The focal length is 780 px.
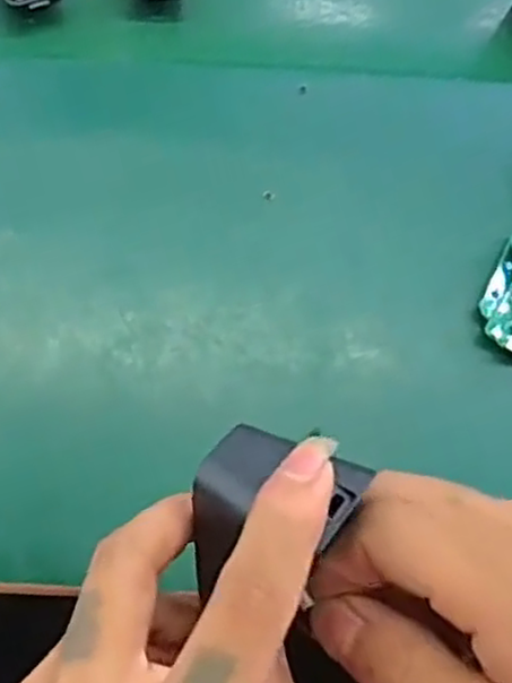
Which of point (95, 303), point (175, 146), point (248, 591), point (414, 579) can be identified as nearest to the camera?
point (248, 591)

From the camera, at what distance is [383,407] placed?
0.406 m

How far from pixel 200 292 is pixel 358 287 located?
0.085m

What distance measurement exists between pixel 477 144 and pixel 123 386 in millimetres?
251

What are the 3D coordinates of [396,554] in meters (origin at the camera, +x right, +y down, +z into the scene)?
(0.035, 0.056, 0.214)

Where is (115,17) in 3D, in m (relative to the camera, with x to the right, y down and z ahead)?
(-0.089, -0.203, 0.485)

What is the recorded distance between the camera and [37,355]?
37.5 cm

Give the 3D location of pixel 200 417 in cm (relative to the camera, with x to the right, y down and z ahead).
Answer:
(-2.8, 3.7, 38.0)

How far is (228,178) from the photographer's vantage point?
0.437 metres

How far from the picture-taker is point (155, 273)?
40.6 centimetres

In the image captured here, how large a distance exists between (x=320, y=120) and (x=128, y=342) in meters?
0.180

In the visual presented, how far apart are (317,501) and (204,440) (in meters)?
0.182

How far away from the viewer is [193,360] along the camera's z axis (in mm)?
391

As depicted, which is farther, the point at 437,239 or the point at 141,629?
the point at 437,239

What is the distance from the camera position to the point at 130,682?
18.6 cm

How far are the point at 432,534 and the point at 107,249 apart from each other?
0.252m

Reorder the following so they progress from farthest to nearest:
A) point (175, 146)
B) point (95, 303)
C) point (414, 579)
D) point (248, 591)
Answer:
point (175, 146) → point (95, 303) → point (414, 579) → point (248, 591)

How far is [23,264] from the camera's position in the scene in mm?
396

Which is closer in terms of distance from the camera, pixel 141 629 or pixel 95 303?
pixel 141 629

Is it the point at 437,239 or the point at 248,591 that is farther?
the point at 437,239

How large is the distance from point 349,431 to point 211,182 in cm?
15.3

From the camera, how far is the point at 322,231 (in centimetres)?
43.9

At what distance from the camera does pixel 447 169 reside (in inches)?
18.35
